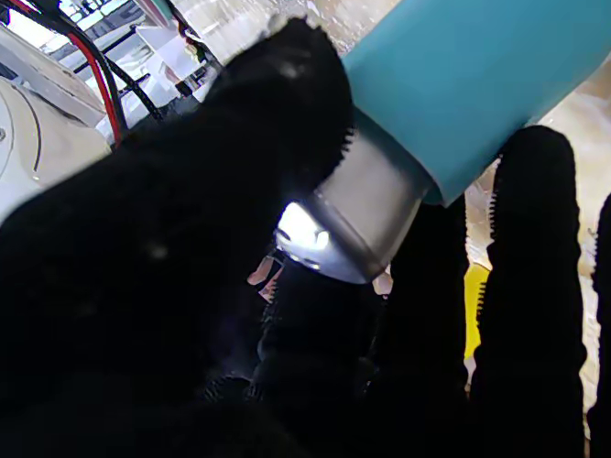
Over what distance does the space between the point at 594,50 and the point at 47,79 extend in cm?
27.5

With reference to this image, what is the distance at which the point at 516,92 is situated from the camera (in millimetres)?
100

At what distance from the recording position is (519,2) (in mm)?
95

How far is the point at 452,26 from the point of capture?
9.8 centimetres

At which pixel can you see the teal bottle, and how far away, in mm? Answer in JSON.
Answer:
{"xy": [487, 50], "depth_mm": 96}

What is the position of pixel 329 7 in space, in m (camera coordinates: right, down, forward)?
(0.013, -0.118, 0.265)

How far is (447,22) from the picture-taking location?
98 mm

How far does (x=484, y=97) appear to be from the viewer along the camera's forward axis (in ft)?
0.33

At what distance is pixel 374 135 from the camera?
0.10 metres

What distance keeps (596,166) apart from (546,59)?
7.5cm

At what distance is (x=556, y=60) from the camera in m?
0.10

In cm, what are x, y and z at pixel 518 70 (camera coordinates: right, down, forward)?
(4.4, -3.3, 9.8)

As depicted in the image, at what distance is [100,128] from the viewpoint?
31.5cm
